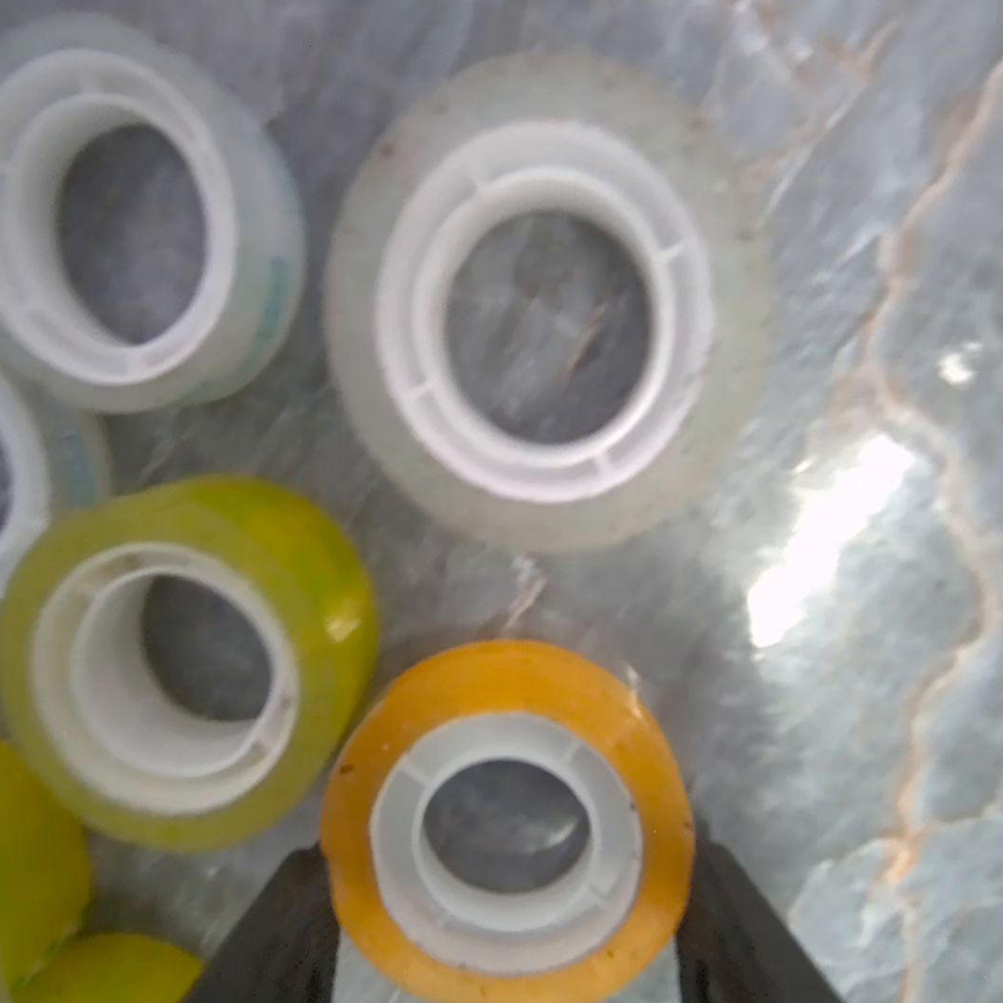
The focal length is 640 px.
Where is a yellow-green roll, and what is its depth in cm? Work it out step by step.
Location: (174, 779)
Endpoints: (7, 717), (375, 616)
Span in pixels = sqrt((375 - 7)^2 + (717 - 616)^2) = 382 px
Real span: about 5.1 cm
Distance from the camera = focal length * real span / span in pixels = 640 * 5.1 / 382 = 8.5 cm
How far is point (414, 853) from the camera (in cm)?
9.7
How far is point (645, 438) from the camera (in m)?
0.069
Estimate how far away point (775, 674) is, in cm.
8.9
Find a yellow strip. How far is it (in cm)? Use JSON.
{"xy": [500, 677], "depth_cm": 8.9}
